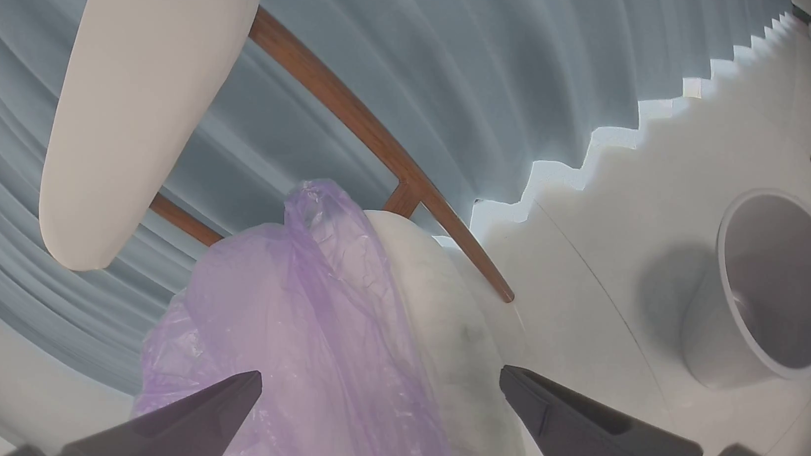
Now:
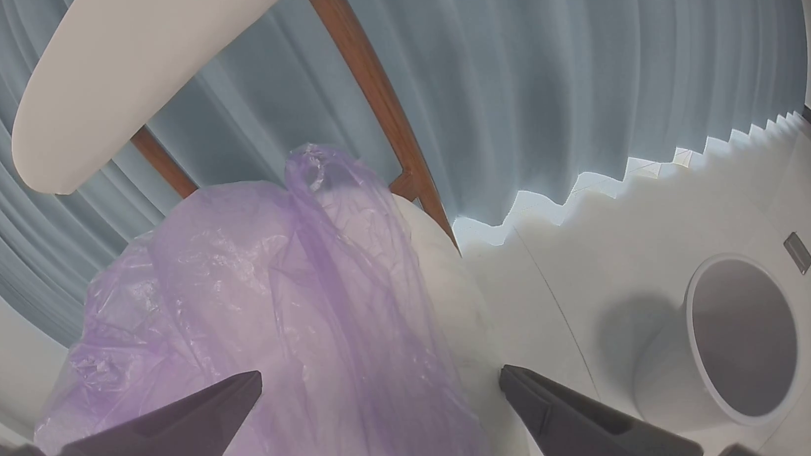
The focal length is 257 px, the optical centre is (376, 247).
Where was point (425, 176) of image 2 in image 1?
[421, 181]
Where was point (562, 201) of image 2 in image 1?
[579, 164]
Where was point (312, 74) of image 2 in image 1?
[301, 102]
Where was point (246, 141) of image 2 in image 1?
[258, 178]
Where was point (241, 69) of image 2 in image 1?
[234, 115]
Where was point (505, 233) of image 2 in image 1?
[527, 208]
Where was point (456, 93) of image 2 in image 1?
[443, 84]
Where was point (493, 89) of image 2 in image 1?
[479, 69]
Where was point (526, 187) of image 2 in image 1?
[539, 157]
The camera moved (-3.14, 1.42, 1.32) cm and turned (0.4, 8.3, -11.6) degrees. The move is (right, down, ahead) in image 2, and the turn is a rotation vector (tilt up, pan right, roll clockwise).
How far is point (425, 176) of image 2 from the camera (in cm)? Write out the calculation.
In image 1: (421, 181)
Lens distortion: small
With the camera's turn undone = (421, 181) rotated by (-0.4, -8.3, 11.6) degrees = (395, 191)
Disparity in x = 395 - 425 = -30 px
Pixels from centre = 395 - 376 = 19 px
Depth = (focal length × move right - pixels from centre × move ahead) / disparity = (257 × (-3.14) - 19 × 1.32) / (-30) = (-806.98 - 25.08) / (-30) = -832.06 / (-30) = 27.7 cm
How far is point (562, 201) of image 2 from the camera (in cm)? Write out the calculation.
In image 1: (579, 164)
Lens distortion: too large to triangulate
Estimated depth ≈ 57.1 cm
